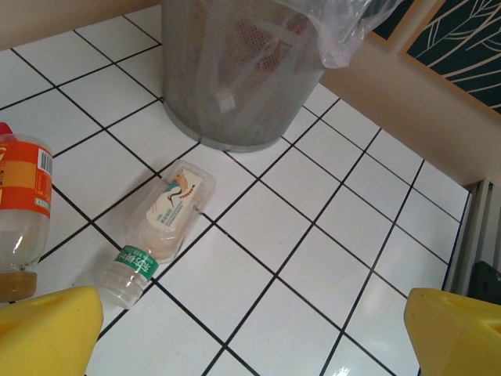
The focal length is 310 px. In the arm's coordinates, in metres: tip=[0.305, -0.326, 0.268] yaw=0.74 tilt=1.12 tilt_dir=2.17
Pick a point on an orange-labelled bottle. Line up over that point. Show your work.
Orange-labelled bottle: at (23, 212)
Spot straight below the gripper: below the image
Gap right in the image ≈ -0.161 m
Gap up in the image ≈ 0.122 m
Image right, in the arm's axes = (cos(yaw), sin(yaw)) = (cos(0.74), sin(0.74)) = (0.738, 0.674)
Image up, in the arm's axes = (-sin(yaw), cos(yaw)) = (-0.674, 0.738)
Move = gap right × image right + gap up × image up = -0.161 × (0.738, 0.674) + 0.122 × (-0.674, 0.738) = (-0.201, -0.018) m
Goal = tip + move = (0.305, -0.326) + (-0.201, -0.018) = (0.104, -0.344) m
Distance to move = √((-0.201)² + (-0.018)²) = 0.202 m
Lined up to begin with (within 0.02 m)? 0.202 ≥ 0.02, so no
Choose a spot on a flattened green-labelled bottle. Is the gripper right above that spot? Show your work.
Flattened green-labelled bottle: at (160, 230)
Spot straight below the gripper: below the image
Gap right in the image ≈ -0.037 m
Gap up in the image ≈ 0.120 m
Image right, in the arm's axes = (cos(yaw), sin(yaw)) = (cos(0.74), sin(0.74)) = (0.738, 0.674)
Image up, in the arm's axes = (-sin(yaw), cos(yaw)) = (-0.674, 0.738)
Move = gap right × image right + gap up × image up = -0.037 × (0.738, 0.674) + 0.120 × (-0.674, 0.738) = (-0.108, 0.064) m
Goal = tip + move = (0.305, -0.326) + (-0.108, 0.064) = (0.197, -0.262) m
Distance to move = √((-0.108)² + 0.064²) = 0.126 m
Lined up (within 0.02 m)? 0.126 ≥ 0.02, so no
